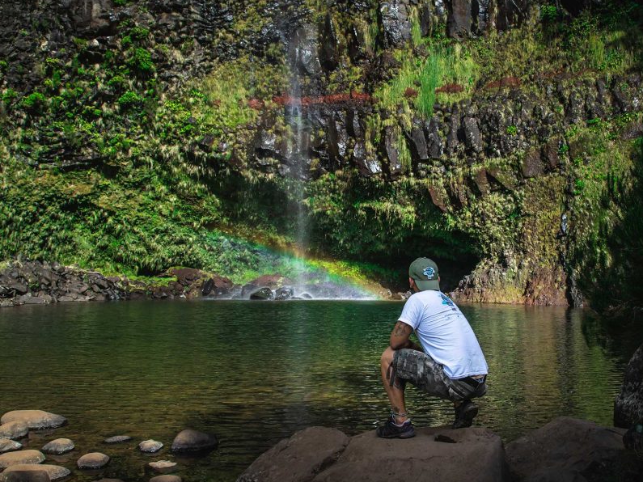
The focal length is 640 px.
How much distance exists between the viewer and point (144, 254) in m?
42.3

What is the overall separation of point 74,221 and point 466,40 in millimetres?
27445

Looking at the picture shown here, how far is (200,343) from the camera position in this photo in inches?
682

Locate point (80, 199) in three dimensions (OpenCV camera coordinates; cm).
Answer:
(-1536, -266, 4071)

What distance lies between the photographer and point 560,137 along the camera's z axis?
34.6 metres

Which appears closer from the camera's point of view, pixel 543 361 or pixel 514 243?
pixel 543 361

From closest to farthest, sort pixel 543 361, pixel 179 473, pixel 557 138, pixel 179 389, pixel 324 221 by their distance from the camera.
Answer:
pixel 179 473 < pixel 179 389 < pixel 543 361 < pixel 557 138 < pixel 324 221

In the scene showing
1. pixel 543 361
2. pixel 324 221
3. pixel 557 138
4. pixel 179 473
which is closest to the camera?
pixel 179 473

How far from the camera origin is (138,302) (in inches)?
1339

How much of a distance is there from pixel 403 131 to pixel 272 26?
43.7ft

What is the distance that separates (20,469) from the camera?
676 cm

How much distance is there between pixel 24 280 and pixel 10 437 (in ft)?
94.6

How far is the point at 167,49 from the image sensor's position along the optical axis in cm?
4143

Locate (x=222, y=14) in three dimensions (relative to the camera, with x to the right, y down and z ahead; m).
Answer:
(-6.80, -15.45, 43.48)

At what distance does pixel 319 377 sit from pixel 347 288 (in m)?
29.3

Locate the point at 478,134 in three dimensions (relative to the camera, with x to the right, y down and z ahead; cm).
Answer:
(886, -601, 3597)

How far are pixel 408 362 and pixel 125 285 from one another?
34475mm

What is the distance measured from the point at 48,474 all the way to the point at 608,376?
9.78 metres

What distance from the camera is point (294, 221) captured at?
42.0 metres

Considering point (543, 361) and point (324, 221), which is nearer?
point (543, 361)

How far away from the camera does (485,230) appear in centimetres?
3575

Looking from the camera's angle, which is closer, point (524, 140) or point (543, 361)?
point (543, 361)

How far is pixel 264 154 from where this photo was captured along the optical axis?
39987 mm
